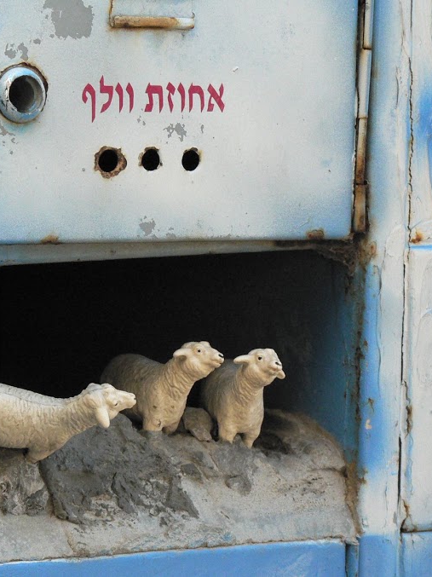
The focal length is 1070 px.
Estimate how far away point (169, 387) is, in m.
2.404
